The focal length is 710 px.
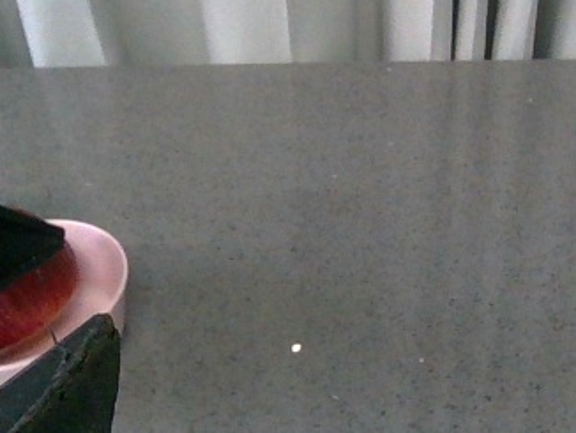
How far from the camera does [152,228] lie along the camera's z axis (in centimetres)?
51.8

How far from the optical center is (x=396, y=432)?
36.3cm

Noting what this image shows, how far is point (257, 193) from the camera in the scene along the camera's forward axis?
1.796 feet

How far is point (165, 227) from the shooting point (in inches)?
20.45

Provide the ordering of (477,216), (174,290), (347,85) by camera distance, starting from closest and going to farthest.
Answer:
(174,290)
(477,216)
(347,85)

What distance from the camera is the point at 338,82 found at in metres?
0.71

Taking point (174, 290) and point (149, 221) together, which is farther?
point (149, 221)

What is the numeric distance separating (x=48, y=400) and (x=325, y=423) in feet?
0.99

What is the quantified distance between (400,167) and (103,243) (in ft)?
0.81

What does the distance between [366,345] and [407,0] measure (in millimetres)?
399

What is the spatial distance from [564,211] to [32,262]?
14.15 inches

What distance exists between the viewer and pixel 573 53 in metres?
0.70

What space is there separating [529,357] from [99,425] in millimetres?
344

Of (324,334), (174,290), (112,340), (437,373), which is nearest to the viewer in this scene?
(112,340)

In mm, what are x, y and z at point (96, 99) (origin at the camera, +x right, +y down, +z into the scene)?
(-185, -114, 696)

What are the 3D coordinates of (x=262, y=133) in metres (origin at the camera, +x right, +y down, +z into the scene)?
(-0.022, -0.074, 0.624)

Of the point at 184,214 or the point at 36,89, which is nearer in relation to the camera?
the point at 184,214

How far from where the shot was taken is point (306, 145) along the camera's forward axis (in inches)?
23.70

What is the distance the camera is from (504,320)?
1.379ft

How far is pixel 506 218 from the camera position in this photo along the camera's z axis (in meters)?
0.50

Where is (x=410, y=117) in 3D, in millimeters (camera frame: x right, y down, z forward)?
(113, -91, 637)

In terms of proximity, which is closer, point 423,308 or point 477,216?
point 423,308

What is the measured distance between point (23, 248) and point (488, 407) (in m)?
0.26
